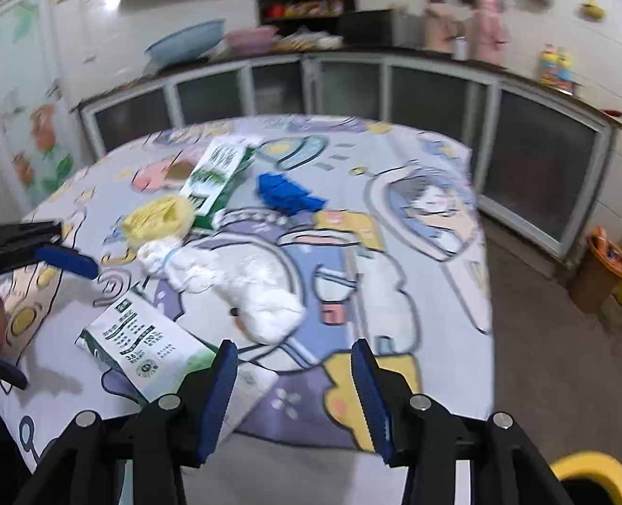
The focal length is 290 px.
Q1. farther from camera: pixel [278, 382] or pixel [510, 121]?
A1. Pixel [510, 121].

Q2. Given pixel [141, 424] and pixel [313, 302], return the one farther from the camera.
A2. Pixel [313, 302].

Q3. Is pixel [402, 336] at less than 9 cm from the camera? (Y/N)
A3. N.

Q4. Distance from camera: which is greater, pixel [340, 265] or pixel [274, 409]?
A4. Pixel [340, 265].

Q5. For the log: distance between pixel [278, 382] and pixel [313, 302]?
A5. 8.2 cm.

